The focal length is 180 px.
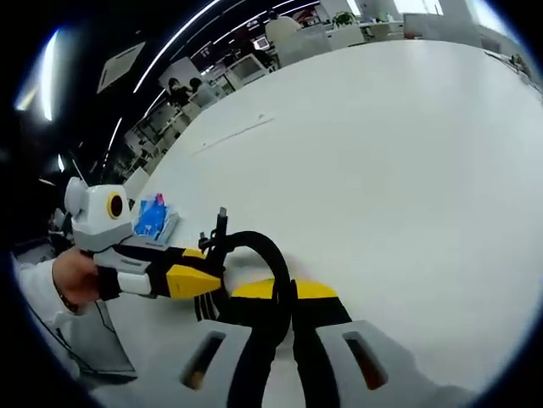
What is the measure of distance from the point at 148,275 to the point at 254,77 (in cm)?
269.8

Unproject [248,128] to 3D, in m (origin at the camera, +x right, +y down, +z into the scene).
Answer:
(-0.071, -0.156, 0.372)

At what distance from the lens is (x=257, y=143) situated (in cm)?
30.5

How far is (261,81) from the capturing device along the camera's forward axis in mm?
705

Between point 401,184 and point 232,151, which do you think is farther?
point 232,151

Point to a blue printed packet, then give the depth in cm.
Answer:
(151,217), 31.1 cm

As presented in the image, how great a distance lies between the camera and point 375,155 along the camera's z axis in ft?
0.547

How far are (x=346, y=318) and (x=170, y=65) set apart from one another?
6.375 meters

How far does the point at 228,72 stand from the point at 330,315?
3.938 meters

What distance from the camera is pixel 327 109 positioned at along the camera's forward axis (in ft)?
0.875

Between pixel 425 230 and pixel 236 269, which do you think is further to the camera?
pixel 236 269

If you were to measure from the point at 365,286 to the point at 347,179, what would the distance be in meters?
0.102

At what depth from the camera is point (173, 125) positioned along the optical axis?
3670 mm

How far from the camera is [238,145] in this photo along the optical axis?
339mm

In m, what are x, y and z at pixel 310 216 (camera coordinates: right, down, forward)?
(0.028, 0.016, 0.165)

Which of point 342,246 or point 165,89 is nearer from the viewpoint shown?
point 342,246

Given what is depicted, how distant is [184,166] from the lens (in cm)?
46.3

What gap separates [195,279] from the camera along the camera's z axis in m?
0.128
